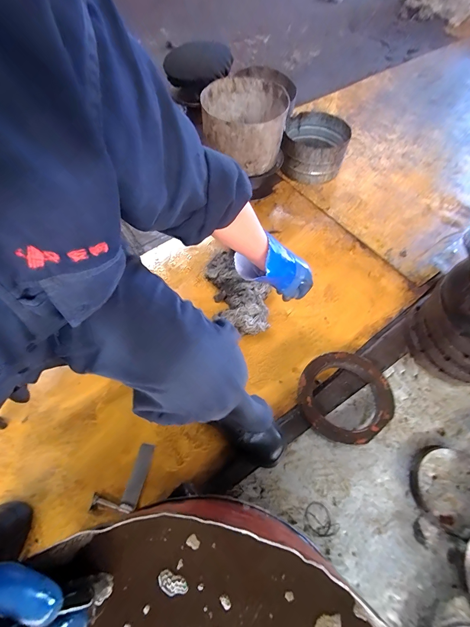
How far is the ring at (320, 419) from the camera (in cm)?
70.8
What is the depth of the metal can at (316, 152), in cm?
116.3
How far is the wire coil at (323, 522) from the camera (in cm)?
60.8
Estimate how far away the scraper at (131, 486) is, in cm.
67.3
